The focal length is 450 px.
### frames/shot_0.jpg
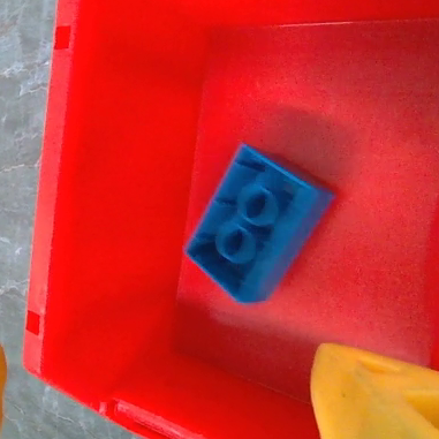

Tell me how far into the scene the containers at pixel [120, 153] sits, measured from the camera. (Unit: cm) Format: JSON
{"estimate_cm": 15.6}
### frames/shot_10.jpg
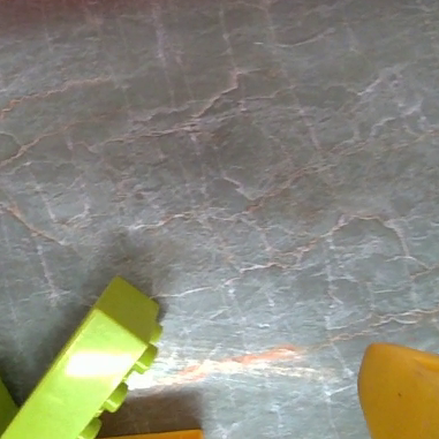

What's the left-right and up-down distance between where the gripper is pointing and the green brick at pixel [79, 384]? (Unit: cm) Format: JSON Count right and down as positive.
{"right_cm": -2.4, "down_cm": 3.5}
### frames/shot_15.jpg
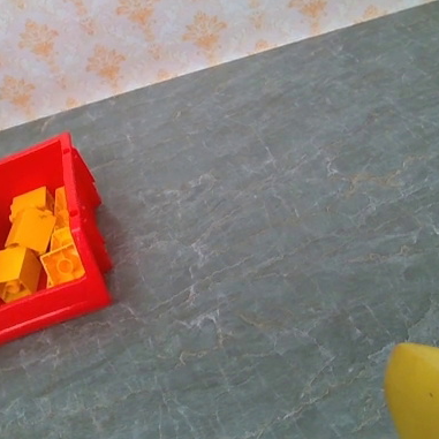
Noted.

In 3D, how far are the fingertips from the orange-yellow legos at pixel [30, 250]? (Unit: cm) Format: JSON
{"estimate_cm": 35.3}
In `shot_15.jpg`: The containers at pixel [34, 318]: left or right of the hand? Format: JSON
{"estimate": "left"}
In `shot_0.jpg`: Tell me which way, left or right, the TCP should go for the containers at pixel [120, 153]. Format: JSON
{"estimate": "left"}
